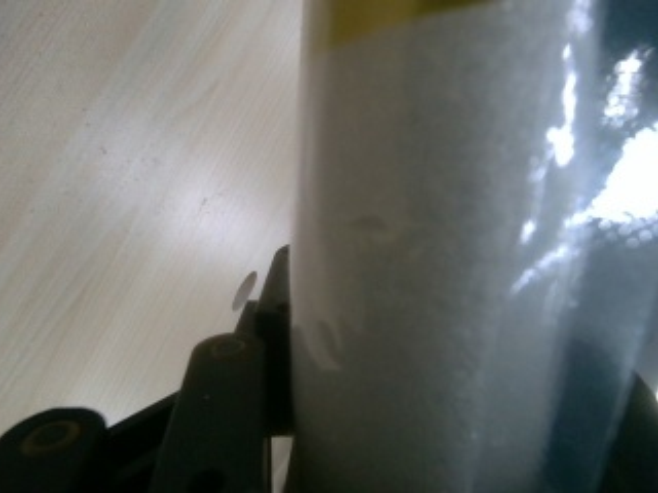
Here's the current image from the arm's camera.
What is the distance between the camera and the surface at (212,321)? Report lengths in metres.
Roughly 0.329 metres.
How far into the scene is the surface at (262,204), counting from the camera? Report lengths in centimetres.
Roughly 32.3 centimetres.
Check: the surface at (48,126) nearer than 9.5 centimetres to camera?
No.
